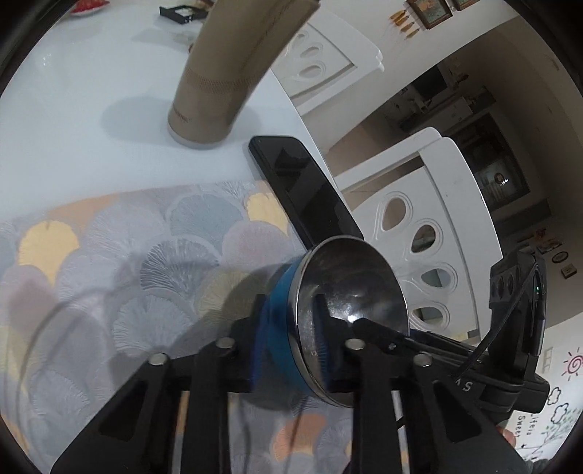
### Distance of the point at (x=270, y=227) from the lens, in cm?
The depth is 19.3 cm.

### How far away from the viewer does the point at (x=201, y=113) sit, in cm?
Roughly 15.7 cm.

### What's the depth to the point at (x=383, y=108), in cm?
About 318.5 cm.

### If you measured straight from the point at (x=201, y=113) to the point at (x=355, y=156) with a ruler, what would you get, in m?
Around 2.205 m, point to point.

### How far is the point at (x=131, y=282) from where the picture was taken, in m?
0.116 m.

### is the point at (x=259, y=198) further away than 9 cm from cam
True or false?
True.

